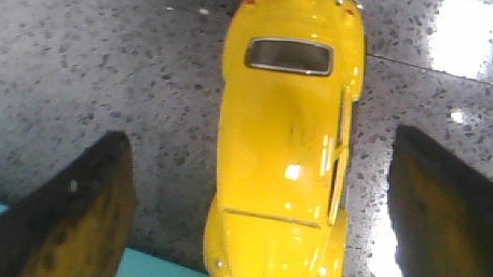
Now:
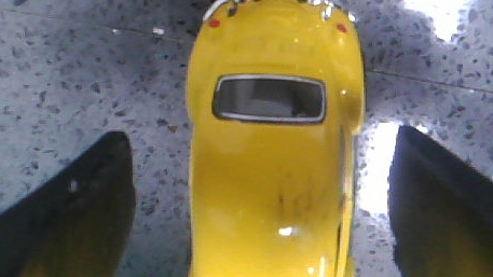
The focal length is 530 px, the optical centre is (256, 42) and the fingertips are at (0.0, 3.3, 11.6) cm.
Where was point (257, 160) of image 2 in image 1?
[276, 99]
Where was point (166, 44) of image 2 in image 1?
[209, 22]
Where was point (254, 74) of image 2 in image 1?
[279, 38]
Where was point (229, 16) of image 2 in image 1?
out of view
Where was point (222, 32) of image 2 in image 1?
[256, 8]
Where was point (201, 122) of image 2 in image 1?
[234, 74]
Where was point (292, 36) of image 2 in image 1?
[311, 13]
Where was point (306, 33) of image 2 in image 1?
[322, 13]
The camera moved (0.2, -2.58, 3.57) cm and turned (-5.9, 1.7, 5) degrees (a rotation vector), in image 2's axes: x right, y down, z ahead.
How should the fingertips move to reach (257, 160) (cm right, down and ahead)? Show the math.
Match in image 1: (276, 99)
Lens distortion: small
Without the rotation = (276, 99) rotated by (5.9, -1.7, -5) degrees = (263, 43)
Shift in y = 43 - 160 = -117 px
Pixels from centre = 43 - 42 = 1 px
Depth = (focal length × move down - pixels from centre × move ahead) / shift = (530 × (-2.58) - 1 × 3.57) / (-117) = (-1367.4 - 3.57) / (-117) = -1370.97 / (-117) = 11.7 cm
Right of the camera = (x - centre x) × depth / focal length = (257 - 256) × 11.7 / 530 = 0.0 cm
Down from the camera = (y - centre y) × depth / focal length = (160 - 42) × 11.7 / 530 = 2.6 cm
Offset = (right, down, depth) - fingertips = (0.0, 2.6, 11.7) - (0.0, 3.3, 11.6) = (0.0, -0.7, 0.1) cm
Would the fingertips close on that exact spot? yes
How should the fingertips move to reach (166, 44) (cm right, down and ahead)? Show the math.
Match in image 1: (209, 22)
Lens distortion: small
Without the rotation = (209, 22) rotated by (5.9, -1.7, -5) degrees = (189, -28)
Shift in y = -28 - 44 = -72 px
Pixels from centre = -28 - 42 = -70 px
Depth = (focal length × move down - pixels from centre × move ahead) / shift = (530 × (-2.58) - (-70) × 3.57) / (-72) = (-1367.4 - (-249.9)) / (-72) = -1117.5 / (-72) = 15.5 cm
Right of the camera = (x - centre x) × depth / focal length = (166 - 256) × 15.5 / 530 = -2.6 cm
Down from the camera = (y - centre y) × depth / focal length = (44 - 42) × 15.5 / 530 = 0.1 cm
Offset = (right, down, depth) - fingertips = (-2.6, 0.1, 15.5) - (0.0, 3.3, 11.6) = (-2.6, -3.2, 3.9) cm
Would the fingertips close on that exact spot? no
